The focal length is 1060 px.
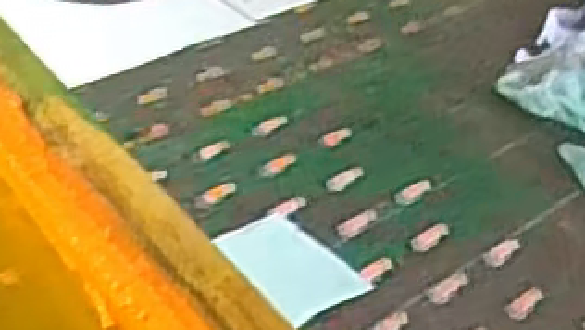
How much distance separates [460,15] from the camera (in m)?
1.256

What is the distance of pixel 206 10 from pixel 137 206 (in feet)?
2.118

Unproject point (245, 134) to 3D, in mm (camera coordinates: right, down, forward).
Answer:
(-45, -29, 1003)

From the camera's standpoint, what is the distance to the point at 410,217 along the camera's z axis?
0.926 meters

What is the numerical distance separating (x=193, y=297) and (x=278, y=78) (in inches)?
21.88

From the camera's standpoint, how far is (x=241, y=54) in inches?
44.13

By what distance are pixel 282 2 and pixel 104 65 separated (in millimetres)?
238

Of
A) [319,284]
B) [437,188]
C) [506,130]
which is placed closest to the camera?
[319,284]

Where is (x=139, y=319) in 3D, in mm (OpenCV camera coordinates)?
(-86, 87, 593)

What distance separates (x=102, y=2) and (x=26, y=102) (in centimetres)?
58.2

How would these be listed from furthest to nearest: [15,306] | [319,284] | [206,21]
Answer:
1. [206,21]
2. [319,284]
3. [15,306]

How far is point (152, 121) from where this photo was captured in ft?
3.285

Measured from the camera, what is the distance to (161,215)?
59.8 cm

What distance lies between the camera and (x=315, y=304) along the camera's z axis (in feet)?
2.745

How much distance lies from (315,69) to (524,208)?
0.273 m

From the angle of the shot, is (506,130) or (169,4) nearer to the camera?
(506,130)

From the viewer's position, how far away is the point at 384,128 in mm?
1048

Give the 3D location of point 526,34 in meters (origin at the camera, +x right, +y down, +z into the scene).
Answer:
(0.274, -0.153, 1.244)

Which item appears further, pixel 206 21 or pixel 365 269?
pixel 206 21

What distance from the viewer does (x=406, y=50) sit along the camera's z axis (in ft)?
3.845

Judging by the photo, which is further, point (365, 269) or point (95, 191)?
point (365, 269)

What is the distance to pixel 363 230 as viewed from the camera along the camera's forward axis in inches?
35.73

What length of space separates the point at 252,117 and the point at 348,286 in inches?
9.54
